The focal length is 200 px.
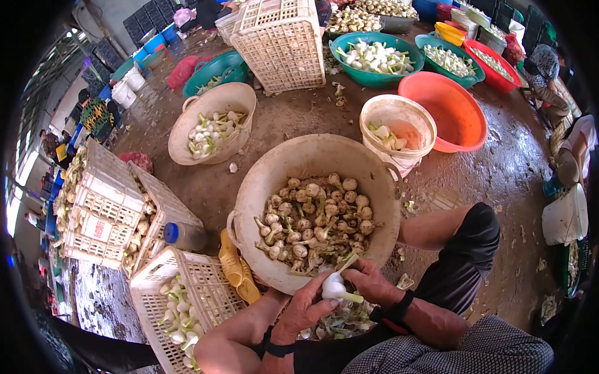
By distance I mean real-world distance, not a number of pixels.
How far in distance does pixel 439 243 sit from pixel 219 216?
2.756ft

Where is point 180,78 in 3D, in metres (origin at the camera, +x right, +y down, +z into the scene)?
(-1.336, -1.234, 1.639)

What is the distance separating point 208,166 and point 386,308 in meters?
0.96

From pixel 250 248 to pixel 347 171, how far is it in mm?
446

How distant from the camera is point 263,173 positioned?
700 mm

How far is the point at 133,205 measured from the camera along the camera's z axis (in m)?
0.51

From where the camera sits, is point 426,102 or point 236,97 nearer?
point 426,102

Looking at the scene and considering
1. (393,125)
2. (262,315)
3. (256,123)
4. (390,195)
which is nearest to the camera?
(262,315)

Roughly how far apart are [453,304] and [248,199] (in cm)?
68.4

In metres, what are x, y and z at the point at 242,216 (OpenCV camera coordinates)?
(-0.192, 0.098, 0.633)

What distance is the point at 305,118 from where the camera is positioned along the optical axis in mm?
955

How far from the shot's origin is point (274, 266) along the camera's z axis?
59.6cm

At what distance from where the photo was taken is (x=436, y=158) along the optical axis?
29.27 inches

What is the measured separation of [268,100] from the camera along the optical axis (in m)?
1.06

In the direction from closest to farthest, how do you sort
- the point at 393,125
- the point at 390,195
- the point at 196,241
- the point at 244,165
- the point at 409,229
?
1. the point at 409,229
2. the point at 390,195
3. the point at 196,241
4. the point at 393,125
5. the point at 244,165

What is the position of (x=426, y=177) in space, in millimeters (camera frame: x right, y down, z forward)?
(552, -48, 719)

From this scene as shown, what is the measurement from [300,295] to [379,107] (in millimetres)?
678

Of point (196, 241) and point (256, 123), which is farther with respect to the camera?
point (256, 123)

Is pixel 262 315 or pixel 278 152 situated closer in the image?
pixel 262 315

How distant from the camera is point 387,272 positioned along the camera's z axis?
61.2 cm

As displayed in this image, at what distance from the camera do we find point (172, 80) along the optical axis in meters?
1.53

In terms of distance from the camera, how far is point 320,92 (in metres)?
1.00

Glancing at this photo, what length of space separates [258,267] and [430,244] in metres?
0.49
